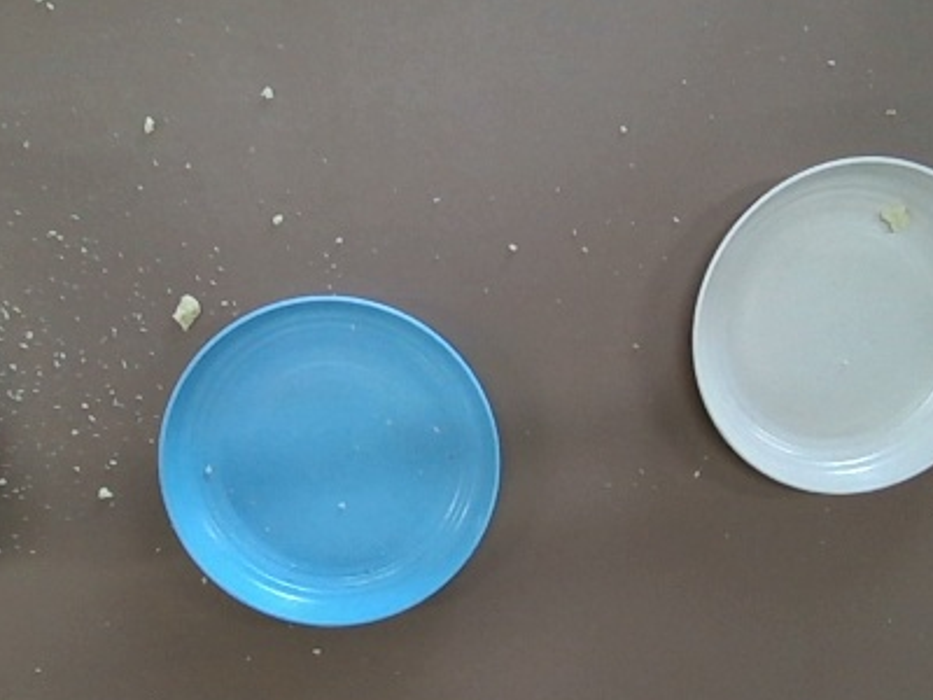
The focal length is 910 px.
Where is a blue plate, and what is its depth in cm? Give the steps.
Location: (327, 437)
Edges: (159, 460), (497, 460)
Apparent size = 497 - 159 = 338 px
True size: about 19.7 cm
Distance from the camera = focal length * true size / apparent size = 910 * 19.7 / 338 = 53.0 cm
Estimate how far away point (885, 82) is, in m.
0.523
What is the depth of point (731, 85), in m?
0.519
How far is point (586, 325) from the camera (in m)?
0.543
